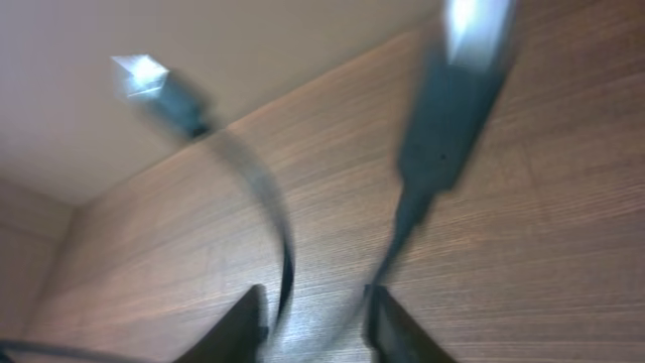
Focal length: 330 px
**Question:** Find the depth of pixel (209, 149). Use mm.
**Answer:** 716

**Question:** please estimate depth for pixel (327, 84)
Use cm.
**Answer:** 59.8

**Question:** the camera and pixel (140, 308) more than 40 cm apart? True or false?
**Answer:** true

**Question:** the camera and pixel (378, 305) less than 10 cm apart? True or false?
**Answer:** true

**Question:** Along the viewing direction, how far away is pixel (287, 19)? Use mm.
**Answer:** 540

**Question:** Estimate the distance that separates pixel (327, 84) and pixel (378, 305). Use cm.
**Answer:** 55.8

